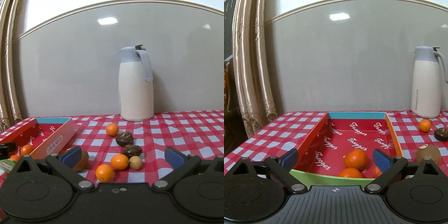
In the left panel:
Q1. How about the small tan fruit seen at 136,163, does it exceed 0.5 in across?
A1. Yes.

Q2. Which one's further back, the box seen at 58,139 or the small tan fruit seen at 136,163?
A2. The box.

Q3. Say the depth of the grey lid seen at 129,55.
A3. About 38.8 cm.

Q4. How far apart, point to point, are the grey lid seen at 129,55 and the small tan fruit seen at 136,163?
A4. About 33.1 cm.

